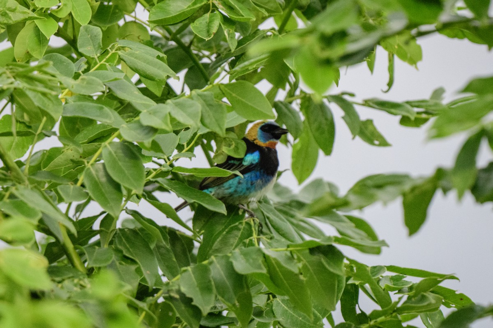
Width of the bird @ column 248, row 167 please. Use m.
It's about 0.051 m across.
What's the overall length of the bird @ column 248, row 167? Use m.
I make the bird @ column 248, row 167 about 0.128 m.
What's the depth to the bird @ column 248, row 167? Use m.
Depth: 0.842 m.
